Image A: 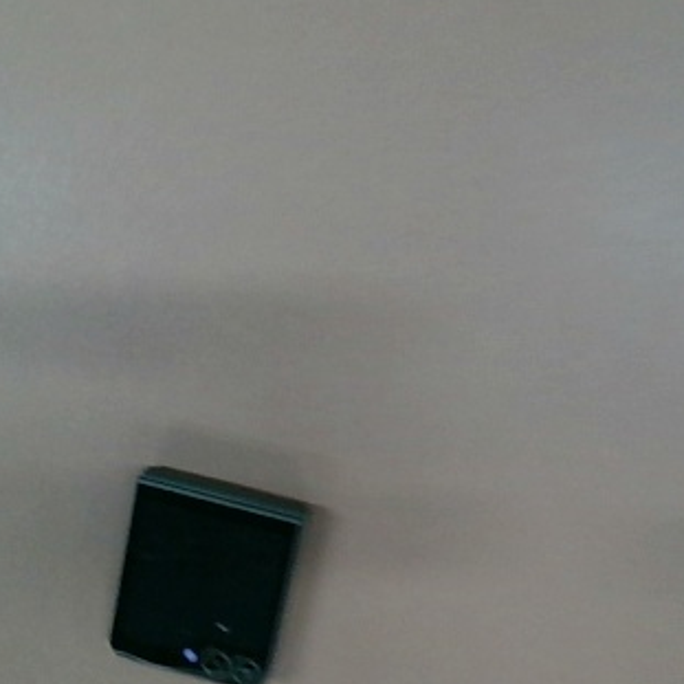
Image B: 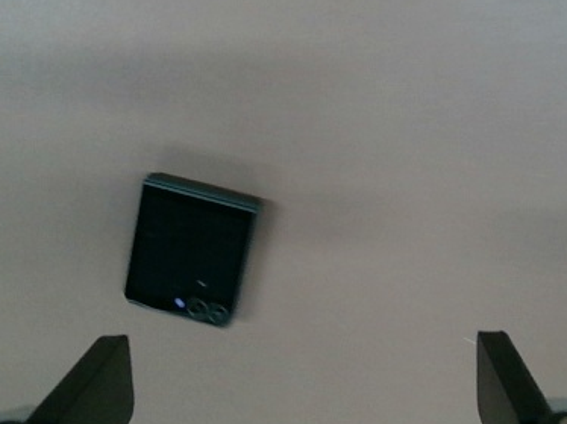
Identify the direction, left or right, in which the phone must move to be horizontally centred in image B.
right
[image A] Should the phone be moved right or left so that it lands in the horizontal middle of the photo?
right
